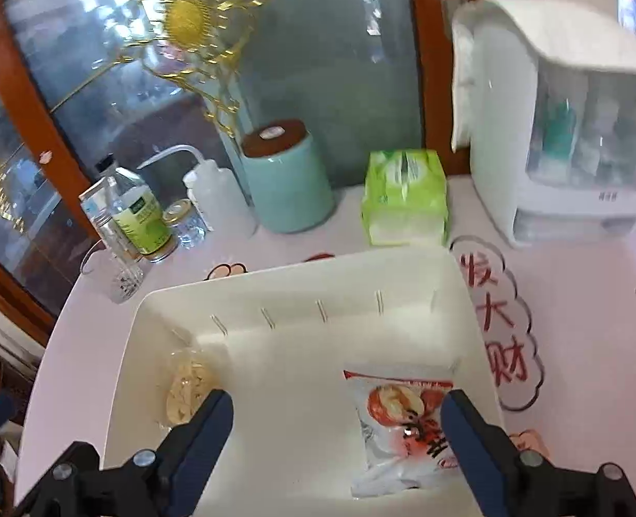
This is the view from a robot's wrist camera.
Question: is the white rectangular bin at (139, 345) closer than 0.51m to the camera
a: No
b: Yes
Answer: b

Question: The white dispenser at (568, 122) — depth?
a: 0.242m
b: 0.123m
Answer: a

Question: What's the as-the-crow-flies distance from the teal canister at (289, 179) to the white dispenser at (568, 122)?
a: 0.342m
b: 0.101m
c: 0.185m
Answer: a

Question: What distance is the teal canister at (289, 179) from the camera at?
a: 0.682m
b: 0.221m
c: 0.388m
Answer: c

Question: Seen from the camera, which is farther off, the green tissue pack at (405, 197) or point (78, 239)?
a: point (78, 239)
b: the green tissue pack at (405, 197)
Answer: a

